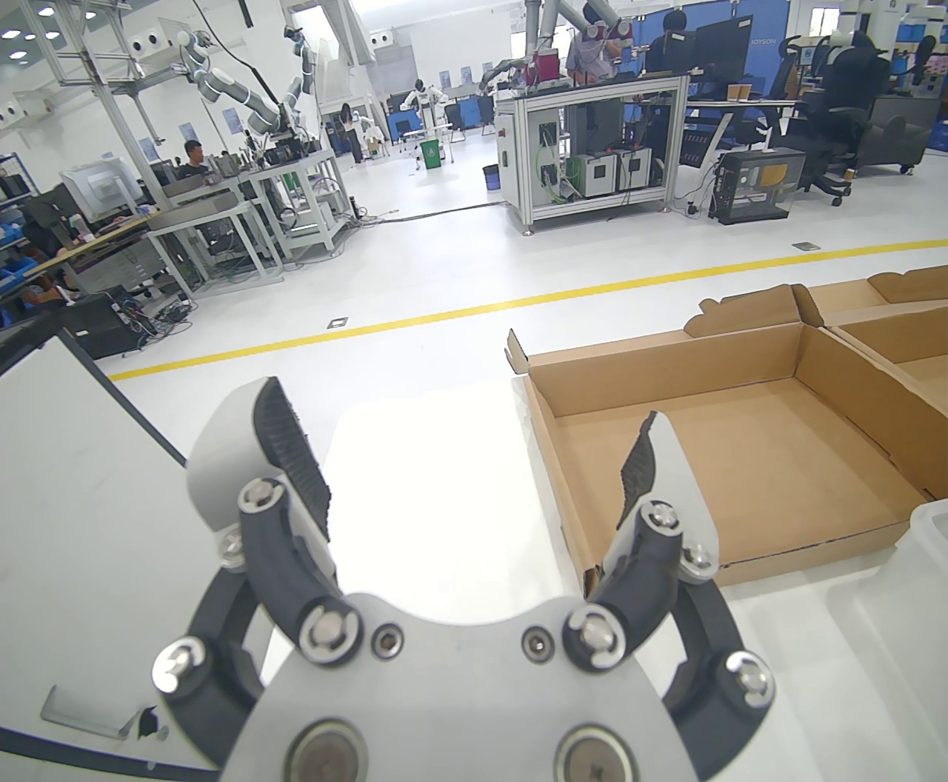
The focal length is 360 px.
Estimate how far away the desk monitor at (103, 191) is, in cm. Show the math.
Real size ≈ 44.3 cm
Opposite edges: (94, 162), (110, 213)
Apparent size = √((110 - 94)² + (213 - 162)²) = 53 px
Depth = focal length · real size / apparent size = 360 · 44.3 / 53 = 300.9 cm
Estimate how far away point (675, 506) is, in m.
0.086
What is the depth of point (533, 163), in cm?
264.0
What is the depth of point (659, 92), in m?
2.462
